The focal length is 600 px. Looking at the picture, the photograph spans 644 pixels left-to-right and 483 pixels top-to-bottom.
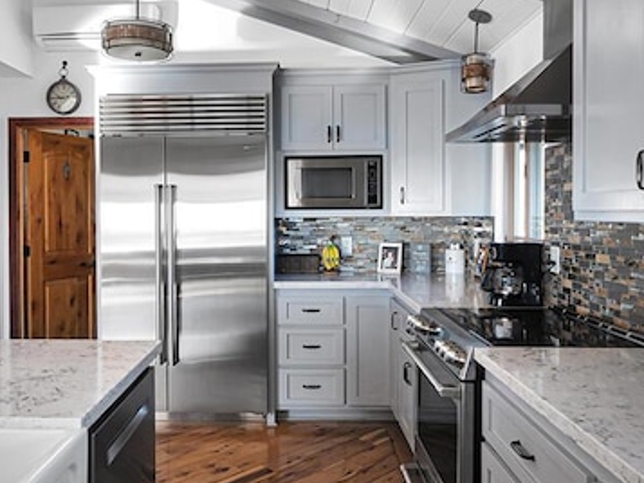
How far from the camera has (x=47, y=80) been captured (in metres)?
3.95

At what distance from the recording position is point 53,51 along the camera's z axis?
3.95 meters

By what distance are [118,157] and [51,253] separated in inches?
41.5

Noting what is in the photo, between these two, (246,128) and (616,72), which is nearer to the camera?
(616,72)

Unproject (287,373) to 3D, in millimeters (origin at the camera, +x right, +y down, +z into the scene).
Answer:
(-223, 823, 3752)

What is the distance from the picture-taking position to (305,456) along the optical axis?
327 cm

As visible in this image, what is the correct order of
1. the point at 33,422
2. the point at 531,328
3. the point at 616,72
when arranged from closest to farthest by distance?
the point at 33,422
the point at 616,72
the point at 531,328

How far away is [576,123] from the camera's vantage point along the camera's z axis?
1.86m

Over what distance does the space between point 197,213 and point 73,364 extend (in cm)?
204

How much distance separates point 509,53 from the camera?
3.42 metres

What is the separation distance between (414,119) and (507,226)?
0.89 m

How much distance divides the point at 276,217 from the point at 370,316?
92cm

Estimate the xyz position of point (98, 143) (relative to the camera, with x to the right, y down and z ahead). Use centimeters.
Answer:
(-141, -62, 362)

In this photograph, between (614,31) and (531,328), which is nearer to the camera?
(614,31)

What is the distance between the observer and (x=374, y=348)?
3.73 meters

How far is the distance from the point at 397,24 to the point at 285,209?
1347 millimetres

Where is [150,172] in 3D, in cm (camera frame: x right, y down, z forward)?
(-107, -43, 363)

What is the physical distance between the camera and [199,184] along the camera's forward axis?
11.9 ft

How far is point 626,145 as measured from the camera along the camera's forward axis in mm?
1571

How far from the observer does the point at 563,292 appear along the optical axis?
2.79m

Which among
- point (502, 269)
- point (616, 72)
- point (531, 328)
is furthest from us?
point (502, 269)

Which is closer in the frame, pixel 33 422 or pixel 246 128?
pixel 33 422

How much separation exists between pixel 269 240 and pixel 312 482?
4.61ft
